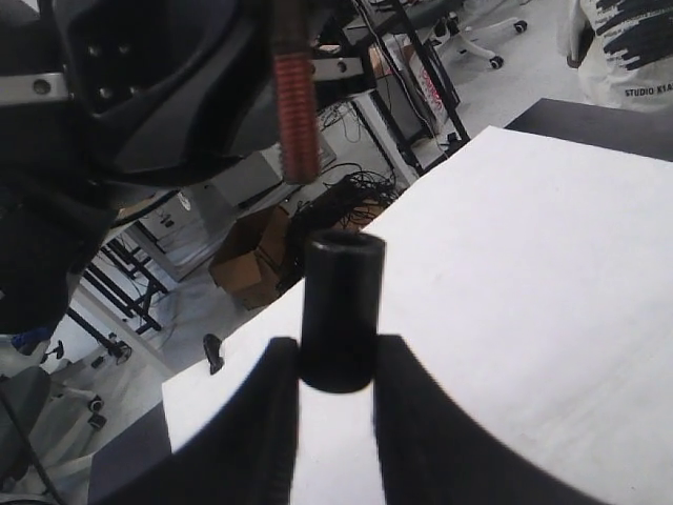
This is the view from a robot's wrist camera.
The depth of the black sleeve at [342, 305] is 10.8 cm.
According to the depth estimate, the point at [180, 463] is 6.8 cm from the camera.
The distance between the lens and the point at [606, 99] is 142.5 cm.
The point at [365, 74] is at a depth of 21.0 cm.
